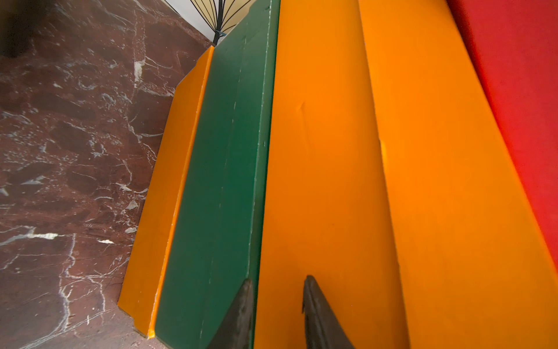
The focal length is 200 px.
The spot at x=505, y=328 — depth, in cm? No need to be exact. Say it as you would aloud. -> six centimetres
Find the depth of the spot at x=219, y=181. Give it in cm. No need to be exact. Say it as you would aloud. -> seventeen centimetres
Can you measure the spot at x=219, y=181 to the spot at x=469, y=106, in cm? No need to be exact. Say it as you would aloud. -> sixteen centimetres
Report the depth value at the spot at x=92, y=156. Give it in cm. No need to be exact. Say it as you would aloud. -> twenty-five centimetres
Find the distance between the spot at x=408, y=248 and the camera. Give it in cm. No need to be exact. Say it as you would aloud. -> seven centimetres
what is distance of the spot at x=469, y=106 to the camera
Give it in cm. No need to be exact. Say it as you would aloud. -> eight centimetres
i need the depth for the spot at x=396, y=116
Give it in cm. No need to be exact. Say it as you would aloud. -> nine centimetres
